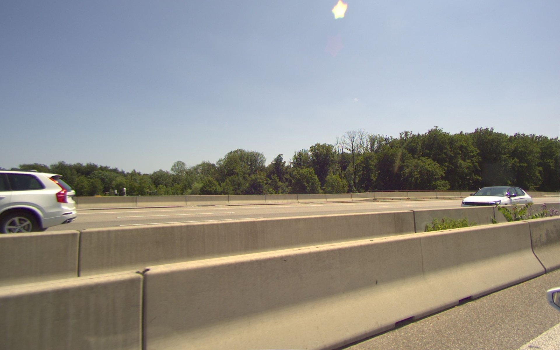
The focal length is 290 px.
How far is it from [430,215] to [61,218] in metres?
9.16

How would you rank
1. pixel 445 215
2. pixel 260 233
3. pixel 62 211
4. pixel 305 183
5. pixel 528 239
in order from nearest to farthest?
pixel 260 233 < pixel 528 239 < pixel 445 215 < pixel 62 211 < pixel 305 183

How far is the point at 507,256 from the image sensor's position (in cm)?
448

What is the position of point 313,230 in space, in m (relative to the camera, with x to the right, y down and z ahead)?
(0.53, 0.88, 4.89)

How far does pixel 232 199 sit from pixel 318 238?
2029 centimetres

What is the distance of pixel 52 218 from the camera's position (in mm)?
7423

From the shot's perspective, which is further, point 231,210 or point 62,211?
point 231,210

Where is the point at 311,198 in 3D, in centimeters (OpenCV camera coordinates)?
(298, 206, 2872)

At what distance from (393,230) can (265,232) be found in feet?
9.74

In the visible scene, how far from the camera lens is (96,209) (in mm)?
7927

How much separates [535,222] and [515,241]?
2.73ft

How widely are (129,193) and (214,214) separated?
602cm

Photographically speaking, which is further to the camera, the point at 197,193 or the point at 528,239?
the point at 197,193

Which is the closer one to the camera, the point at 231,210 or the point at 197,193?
the point at 231,210

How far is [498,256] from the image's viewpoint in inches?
172

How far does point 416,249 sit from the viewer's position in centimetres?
337

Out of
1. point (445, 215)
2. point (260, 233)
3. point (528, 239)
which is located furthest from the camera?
point (445, 215)

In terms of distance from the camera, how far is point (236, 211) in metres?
16.2

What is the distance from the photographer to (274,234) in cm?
450

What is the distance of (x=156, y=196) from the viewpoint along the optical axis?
8745 millimetres

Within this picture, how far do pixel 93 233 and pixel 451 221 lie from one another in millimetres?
9141

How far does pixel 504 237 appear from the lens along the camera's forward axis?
4.57 meters

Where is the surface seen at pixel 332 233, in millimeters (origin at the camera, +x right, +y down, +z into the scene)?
(903, 964, 5096)
